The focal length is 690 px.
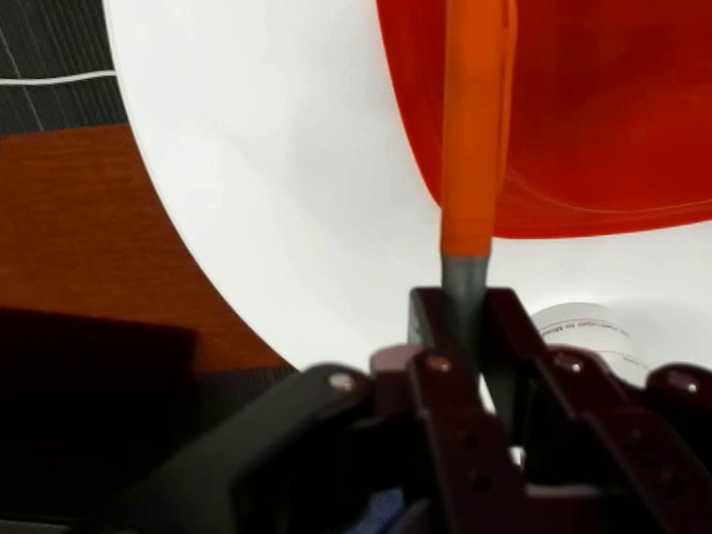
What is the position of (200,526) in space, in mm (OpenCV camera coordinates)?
(-20, 33, 87)

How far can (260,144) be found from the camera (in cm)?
32.3

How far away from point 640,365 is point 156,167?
275 millimetres

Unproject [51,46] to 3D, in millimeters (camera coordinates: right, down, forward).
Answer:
(-471, -341, 1049)

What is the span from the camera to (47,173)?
1.195m

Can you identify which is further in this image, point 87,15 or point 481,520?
point 87,15

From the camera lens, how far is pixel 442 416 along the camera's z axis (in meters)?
0.104

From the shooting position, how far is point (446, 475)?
0.297 feet

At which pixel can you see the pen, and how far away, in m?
(471, 105), 0.148 m

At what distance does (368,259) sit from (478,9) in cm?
22.9

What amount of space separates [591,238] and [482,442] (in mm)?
279

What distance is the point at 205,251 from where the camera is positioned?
362 mm

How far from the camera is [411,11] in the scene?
0.902ft

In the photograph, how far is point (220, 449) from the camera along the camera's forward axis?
0.102 metres

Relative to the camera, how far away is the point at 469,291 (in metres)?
0.162

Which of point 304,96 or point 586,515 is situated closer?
point 586,515

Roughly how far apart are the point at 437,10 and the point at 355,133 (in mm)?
68

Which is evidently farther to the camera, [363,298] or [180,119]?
[363,298]
